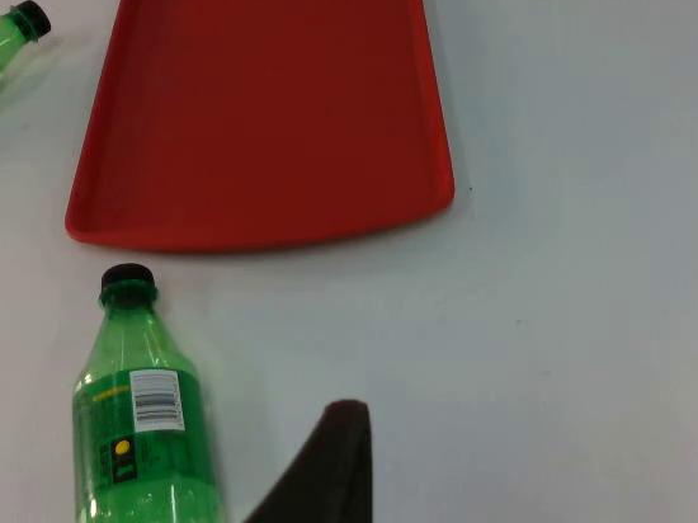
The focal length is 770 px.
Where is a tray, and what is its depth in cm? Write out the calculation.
Location: (260, 80)
Edges: (94, 106), (433, 63)
Span in the image = √((433 - 94)² + (106 - 63)²) = 342 px
Real span ≈ 26.0 cm
Distance = focal length · real span / span in the image = 770 · 26.0 / 342 = 58.5 cm
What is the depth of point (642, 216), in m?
0.51
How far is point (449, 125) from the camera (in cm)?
57.7
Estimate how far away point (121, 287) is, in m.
0.44
